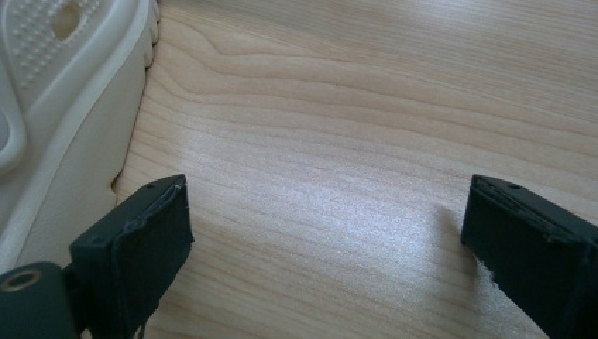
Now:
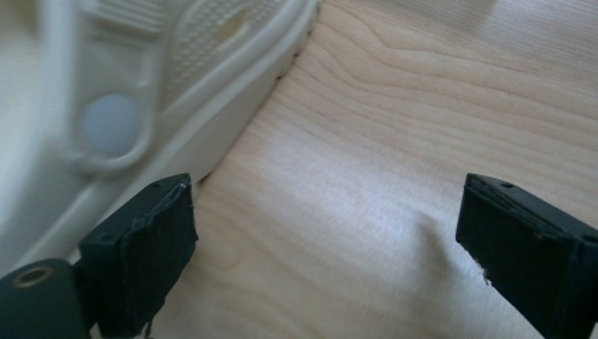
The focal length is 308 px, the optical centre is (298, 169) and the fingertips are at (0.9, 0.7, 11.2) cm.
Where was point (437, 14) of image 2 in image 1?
[273, 16]
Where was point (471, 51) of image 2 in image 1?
[303, 47]
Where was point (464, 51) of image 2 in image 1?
[296, 48]
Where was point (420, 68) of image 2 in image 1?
[252, 71]
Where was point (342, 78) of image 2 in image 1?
[173, 93]
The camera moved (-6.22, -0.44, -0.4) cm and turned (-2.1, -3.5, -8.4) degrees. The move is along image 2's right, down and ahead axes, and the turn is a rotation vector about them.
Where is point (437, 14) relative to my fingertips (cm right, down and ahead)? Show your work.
In image 1: (273, 16)
Lens distortion: small
Corrected for the turn = (273, 16) rotated by (2.1, 3.5, 8.4) degrees = (315, 1)
Disparity in x = 315 - 437 = -122 px
Pixels from centre = 315 - 298 = 17 px
Depth = (focal length · move right - pixels from centre · move ahead) / disparity = (308 · (-6.22) - 17 · (-0.4)) / (-122) = (-1915.76 - (-6.8)) / (-122) = -1908.96 / (-122) = 15.6 cm
Right of the camera ≈ 7.2 cm
Down from the camera ≈ -7.9 cm
Offset = (right, down, depth) - fingertips = (7.2, -7.9, 15.6) - (0.9, 0.7, 11.2) = (6.3, -8.6, 4.4) cm
Would closing now pinch that exact spot? no
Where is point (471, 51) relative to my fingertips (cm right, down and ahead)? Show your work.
In image 1: (303, 47)
Lens distortion: small
Corrected for the turn = (303, 47) rotated by (2.1, 3.5, 8.4) degrees = (341, 37)
Disparity in x = 341 - 471 = -130 px
Pixels from centre = 341 - 298 = 43 px
Depth = (focal length · move right - pixels from centre · move ahead) / disparity = (308 · (-6.22) - 43 · (-0.4)) / (-130) = (-1915.76 - (-17.2)) / (-130) = -1898.56 / (-130) = 14.6 cm
Right of the camera = (x - centre x) · depth / focal length = (471 - 298) · 14.6 / 308 = 8.2 cm
Down from the camera = (y - centre y) · depth / focal length = (51 - 169) · 14.6 / 308 = -5.6 cm
Offset = (right, down, depth) - fingertips = (8.2, -5.6, 14.6) - (0.9, 0.7, 11.2) = (7.3, -6.3, 3.4) cm
Would closing now pinch that exact spot? no
